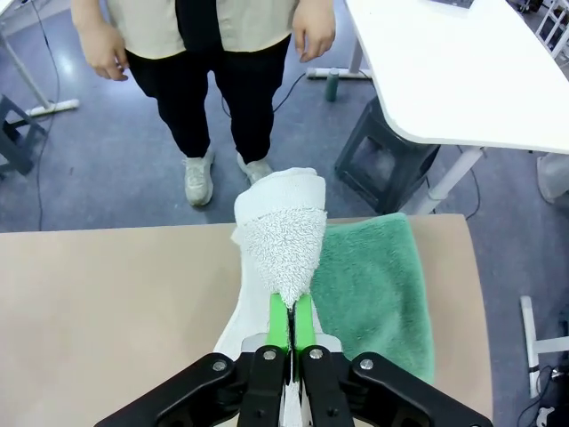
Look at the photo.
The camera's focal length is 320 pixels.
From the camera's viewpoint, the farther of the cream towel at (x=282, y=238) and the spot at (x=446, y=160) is the spot at (x=446, y=160).
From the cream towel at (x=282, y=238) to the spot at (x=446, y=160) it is 153 centimetres.
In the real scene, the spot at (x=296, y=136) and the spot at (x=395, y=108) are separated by 106 centimetres, point to point.
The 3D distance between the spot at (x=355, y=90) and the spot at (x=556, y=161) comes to 126 centimetres.
